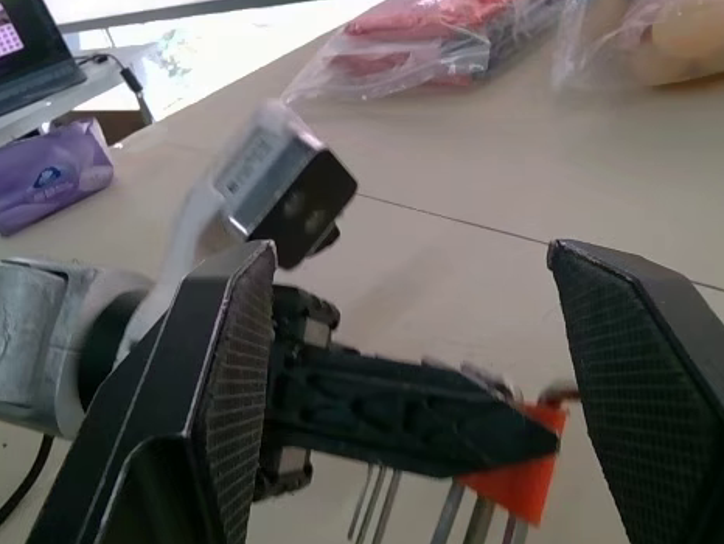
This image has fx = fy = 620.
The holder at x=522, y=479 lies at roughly 5.9 in from the camera.
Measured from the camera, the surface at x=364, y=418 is 6.0 in away.
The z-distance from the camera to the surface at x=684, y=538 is 2.7 in.
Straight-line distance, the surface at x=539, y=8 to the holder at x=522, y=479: 23.2 in.
